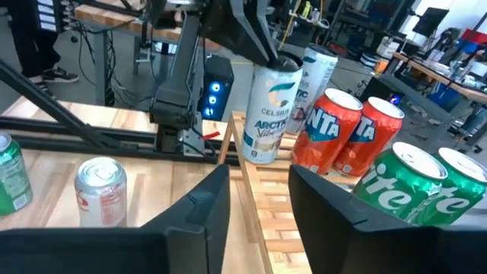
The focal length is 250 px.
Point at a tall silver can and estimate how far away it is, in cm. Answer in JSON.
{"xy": [276, 80], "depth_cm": 29.3}
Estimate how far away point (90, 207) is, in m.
0.34
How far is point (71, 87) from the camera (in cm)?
208.2
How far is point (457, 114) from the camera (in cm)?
251.1
